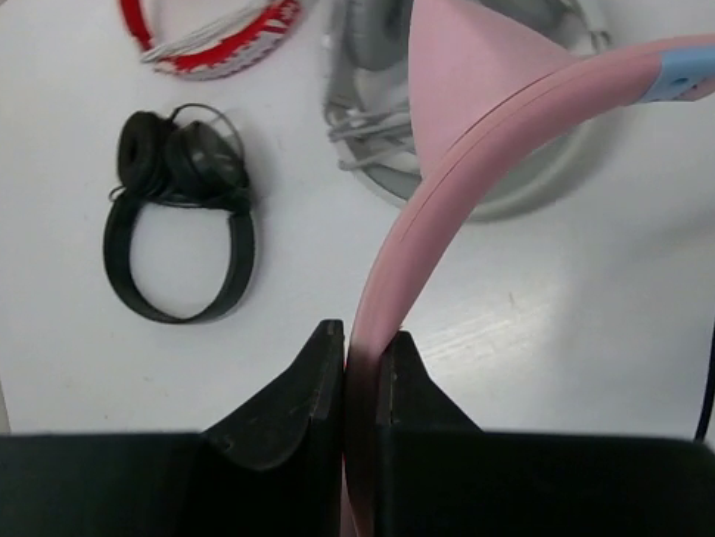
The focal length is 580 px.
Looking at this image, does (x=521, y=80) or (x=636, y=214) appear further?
(x=636, y=214)

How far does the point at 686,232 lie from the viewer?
1.153 ft

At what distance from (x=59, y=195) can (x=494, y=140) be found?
558 mm

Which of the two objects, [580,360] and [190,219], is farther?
[190,219]

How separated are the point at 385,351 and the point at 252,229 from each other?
359 mm

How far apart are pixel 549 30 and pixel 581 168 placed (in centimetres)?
9.1

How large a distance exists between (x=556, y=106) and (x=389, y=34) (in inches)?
12.04

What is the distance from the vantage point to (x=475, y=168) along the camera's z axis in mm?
120

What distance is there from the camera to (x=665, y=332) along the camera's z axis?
0.351 metres

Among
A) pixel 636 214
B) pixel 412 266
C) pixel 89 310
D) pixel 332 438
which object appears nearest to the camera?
pixel 332 438

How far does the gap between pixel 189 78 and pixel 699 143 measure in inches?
15.97

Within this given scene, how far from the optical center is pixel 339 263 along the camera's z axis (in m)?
0.446

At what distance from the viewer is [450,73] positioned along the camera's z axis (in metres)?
0.144

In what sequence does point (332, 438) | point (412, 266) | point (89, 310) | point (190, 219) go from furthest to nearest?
point (89, 310) > point (190, 219) > point (412, 266) > point (332, 438)

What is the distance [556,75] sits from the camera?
0.123m

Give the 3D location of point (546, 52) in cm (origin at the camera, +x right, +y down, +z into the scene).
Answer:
(4.4, -5.0, 13.2)

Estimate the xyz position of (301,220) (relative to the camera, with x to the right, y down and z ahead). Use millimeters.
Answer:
(-44, -38, 464)

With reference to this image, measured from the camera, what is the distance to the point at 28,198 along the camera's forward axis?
59.3 cm

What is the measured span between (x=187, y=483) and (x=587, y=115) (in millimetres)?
119

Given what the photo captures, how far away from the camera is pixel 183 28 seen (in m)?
0.535

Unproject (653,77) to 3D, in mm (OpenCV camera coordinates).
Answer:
(65, -42, 123)

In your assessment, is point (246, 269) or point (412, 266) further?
point (246, 269)

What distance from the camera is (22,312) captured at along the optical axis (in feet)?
1.901
